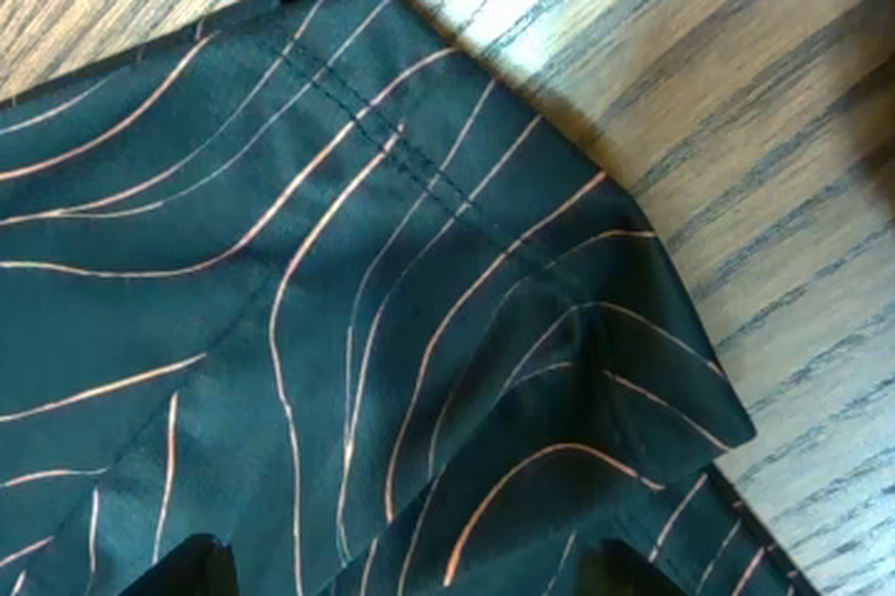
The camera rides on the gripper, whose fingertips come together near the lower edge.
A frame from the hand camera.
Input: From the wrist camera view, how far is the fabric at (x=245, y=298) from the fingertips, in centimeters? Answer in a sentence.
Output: Measured from the fingertips, the fabric at (x=245, y=298) is 6.7 cm away.
